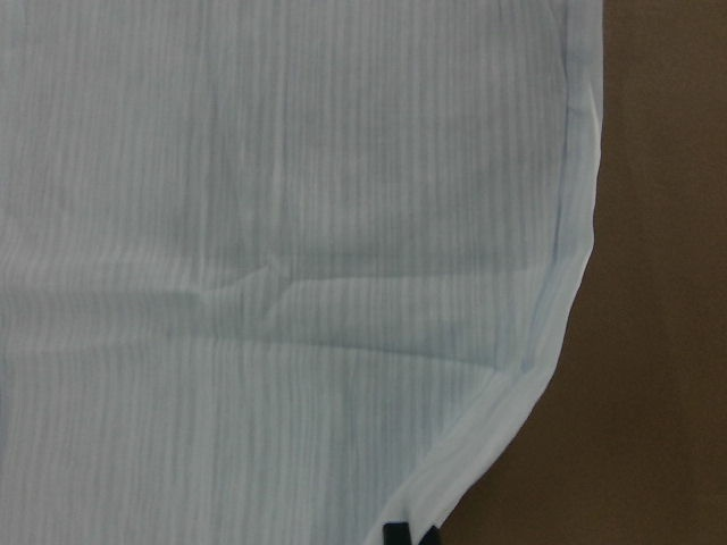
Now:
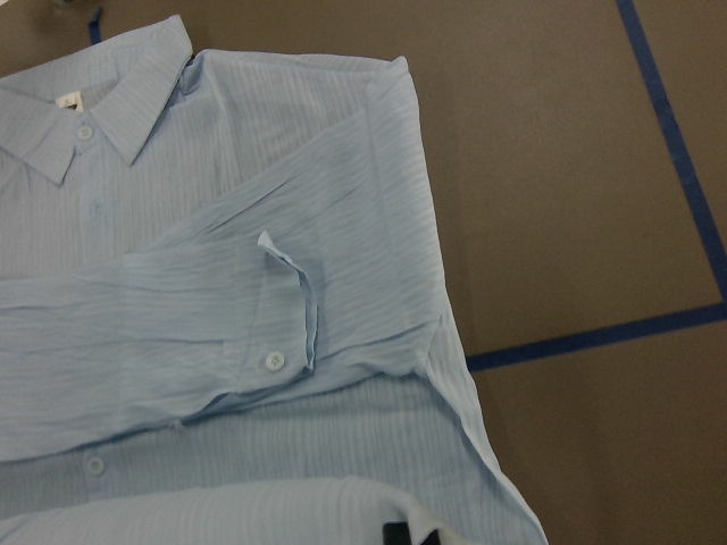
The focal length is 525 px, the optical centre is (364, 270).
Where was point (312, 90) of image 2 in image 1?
out of view
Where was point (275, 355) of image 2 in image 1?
out of view
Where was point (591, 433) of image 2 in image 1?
out of view
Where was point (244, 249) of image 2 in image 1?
out of view
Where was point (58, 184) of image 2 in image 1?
out of view
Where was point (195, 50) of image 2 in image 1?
out of view
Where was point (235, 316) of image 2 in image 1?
out of view
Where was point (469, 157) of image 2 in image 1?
out of view
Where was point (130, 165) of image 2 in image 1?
out of view
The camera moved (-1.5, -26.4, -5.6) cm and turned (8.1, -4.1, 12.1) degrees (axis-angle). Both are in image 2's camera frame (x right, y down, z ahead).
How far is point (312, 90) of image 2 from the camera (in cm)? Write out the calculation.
Same point in image 1: out of view, so can't triangulate
Depth by eye ≈ 38.6 cm
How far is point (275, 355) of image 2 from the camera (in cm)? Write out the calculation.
Same point in image 1: out of view, so can't triangulate
Depth by eye ≈ 34.7 cm
